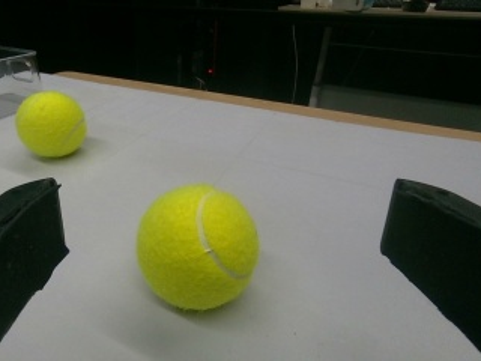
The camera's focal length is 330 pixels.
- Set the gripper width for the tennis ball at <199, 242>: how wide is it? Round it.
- 6 cm
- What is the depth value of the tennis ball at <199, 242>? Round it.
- 15 cm
